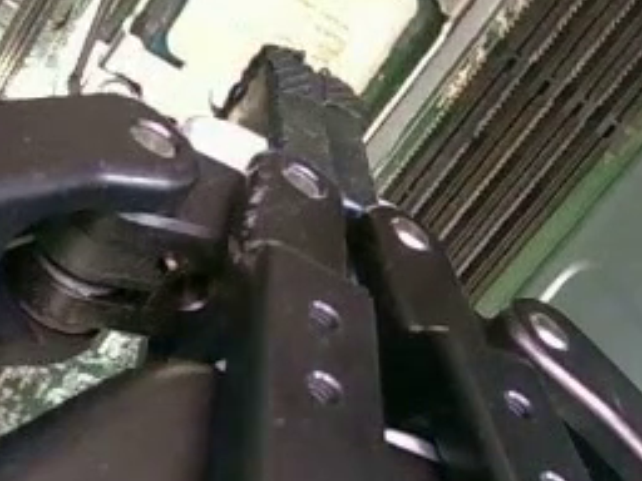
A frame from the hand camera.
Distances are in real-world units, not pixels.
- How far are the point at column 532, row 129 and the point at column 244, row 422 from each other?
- 6.9 in
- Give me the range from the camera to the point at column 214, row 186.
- 4.8 in
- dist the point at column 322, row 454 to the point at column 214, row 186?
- 2.0 in
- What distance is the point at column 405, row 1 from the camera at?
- 8.2 in
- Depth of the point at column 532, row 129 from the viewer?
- 9.3 in
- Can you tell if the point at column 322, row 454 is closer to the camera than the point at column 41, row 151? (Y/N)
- Y
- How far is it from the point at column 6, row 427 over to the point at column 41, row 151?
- 7.1 in
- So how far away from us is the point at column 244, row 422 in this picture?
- 3.0 in
